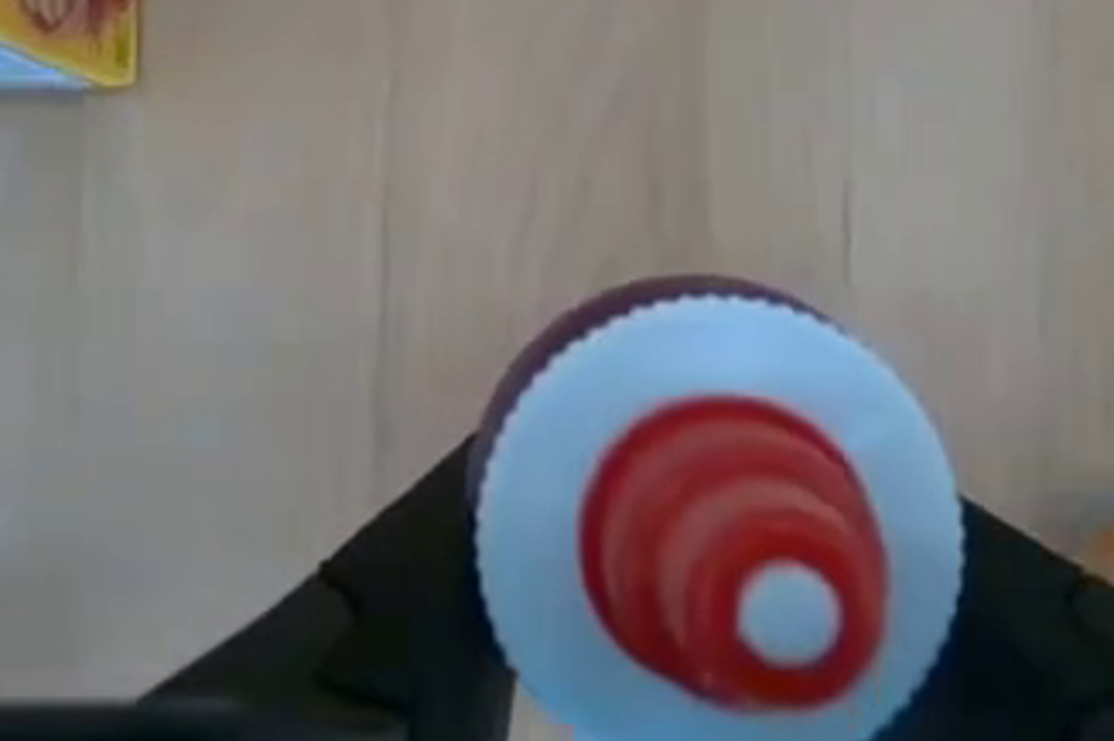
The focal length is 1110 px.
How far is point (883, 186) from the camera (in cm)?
15.8
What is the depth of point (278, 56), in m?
0.167
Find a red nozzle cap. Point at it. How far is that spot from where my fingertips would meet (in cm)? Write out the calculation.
Where the fingertips would meet: pixel (676, 482), depth ≈ 10.9 cm
Red nozzle cap: pixel (729, 524), depth ≈ 5.4 cm
Forward = object depth - fingertip depth = 5.4 - 10.9 = -5.5 cm
Right of the fingertips ≈ -0.3 cm
Down from the fingertips ≈ -0.7 cm
Distance = sqrt(forward^2 + right^2 + down^2) = sqrt((-5.5)^2 + (-0.3)^2 + (-0.7)^2) = 5.6 cm
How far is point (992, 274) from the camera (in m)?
0.156
